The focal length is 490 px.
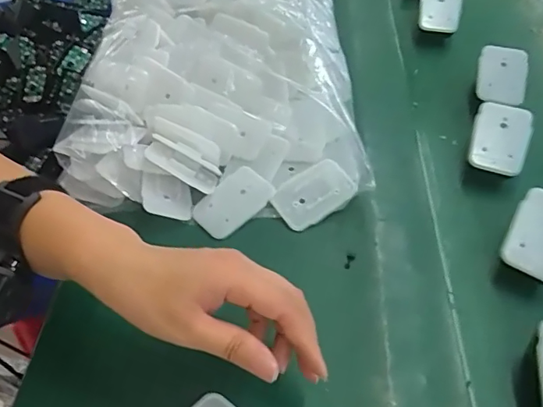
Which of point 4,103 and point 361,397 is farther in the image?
point 4,103

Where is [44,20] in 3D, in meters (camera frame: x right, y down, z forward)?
(-0.381, -0.306, 0.769)

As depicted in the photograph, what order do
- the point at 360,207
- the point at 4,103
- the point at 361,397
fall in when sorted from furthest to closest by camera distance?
the point at 4,103 → the point at 360,207 → the point at 361,397

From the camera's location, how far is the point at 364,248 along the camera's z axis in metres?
0.405

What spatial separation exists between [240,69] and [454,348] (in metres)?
0.299

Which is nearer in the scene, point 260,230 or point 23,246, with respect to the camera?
point 23,246

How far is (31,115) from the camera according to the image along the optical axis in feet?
2.175

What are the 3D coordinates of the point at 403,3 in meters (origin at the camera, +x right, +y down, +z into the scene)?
(0.168, -0.259, 0.638)

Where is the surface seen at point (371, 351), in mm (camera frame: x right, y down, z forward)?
(66, 99, 348)

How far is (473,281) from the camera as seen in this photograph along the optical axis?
1.316 feet

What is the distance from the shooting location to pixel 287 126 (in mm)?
458

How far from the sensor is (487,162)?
17.42 inches

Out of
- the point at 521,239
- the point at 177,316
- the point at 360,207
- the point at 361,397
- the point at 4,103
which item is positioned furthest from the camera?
the point at 4,103

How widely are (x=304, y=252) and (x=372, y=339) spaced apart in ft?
0.282

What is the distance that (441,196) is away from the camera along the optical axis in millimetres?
451

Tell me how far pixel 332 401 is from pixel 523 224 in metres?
0.191

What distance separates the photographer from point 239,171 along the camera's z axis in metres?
0.437

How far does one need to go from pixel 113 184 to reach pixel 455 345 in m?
0.293

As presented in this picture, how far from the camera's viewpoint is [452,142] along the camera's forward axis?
1.591 ft

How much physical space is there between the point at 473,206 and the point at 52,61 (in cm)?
64.7

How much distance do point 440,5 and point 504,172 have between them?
0.247m

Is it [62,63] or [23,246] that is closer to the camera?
[23,246]

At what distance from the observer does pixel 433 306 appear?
380mm
